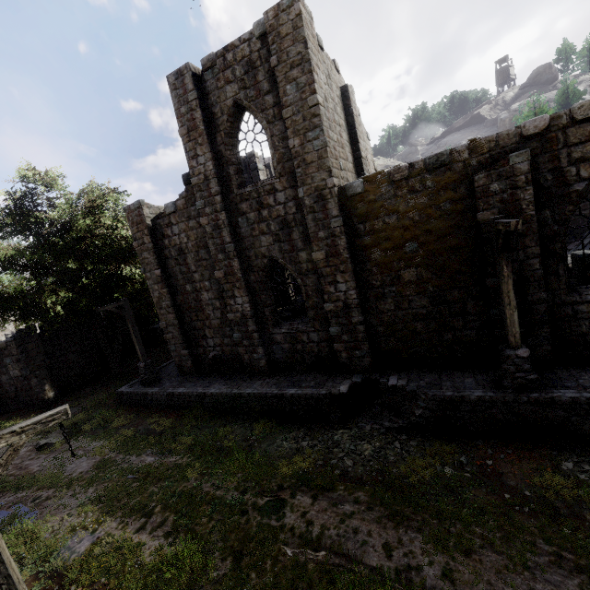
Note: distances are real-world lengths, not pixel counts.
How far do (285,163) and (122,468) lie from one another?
12404mm

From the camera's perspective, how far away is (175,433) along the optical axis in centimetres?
1201

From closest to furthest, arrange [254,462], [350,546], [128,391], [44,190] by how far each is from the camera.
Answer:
1. [350,546]
2. [254,462]
3. [128,391]
4. [44,190]

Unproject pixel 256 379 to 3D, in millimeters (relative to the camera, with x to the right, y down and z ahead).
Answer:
(-1719, 3791, 13258)

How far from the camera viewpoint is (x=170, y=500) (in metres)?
8.58

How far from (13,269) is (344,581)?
21.6m

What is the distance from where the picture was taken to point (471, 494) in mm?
6852

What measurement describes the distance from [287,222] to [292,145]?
2.69 meters

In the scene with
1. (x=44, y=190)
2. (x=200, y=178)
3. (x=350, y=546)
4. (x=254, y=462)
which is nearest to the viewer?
(x=350, y=546)

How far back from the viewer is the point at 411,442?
8.84m

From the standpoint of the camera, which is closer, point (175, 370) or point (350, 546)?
point (350, 546)

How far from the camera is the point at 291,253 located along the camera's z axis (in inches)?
460

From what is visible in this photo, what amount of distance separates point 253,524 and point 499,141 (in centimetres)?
1207

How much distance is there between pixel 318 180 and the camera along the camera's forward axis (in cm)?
1027

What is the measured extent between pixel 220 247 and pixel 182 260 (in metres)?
2.74

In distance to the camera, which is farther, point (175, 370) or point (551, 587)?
point (175, 370)

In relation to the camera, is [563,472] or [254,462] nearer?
[563,472]

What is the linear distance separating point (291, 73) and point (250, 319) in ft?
30.1

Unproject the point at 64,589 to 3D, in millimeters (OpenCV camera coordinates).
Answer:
(-5253, 6700, 6711)

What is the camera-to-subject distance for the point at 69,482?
1034cm

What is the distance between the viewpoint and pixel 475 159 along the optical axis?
8.55 metres

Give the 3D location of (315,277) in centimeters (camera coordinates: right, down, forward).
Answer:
(81, -67, 1153)

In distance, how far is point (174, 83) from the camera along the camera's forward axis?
11758mm
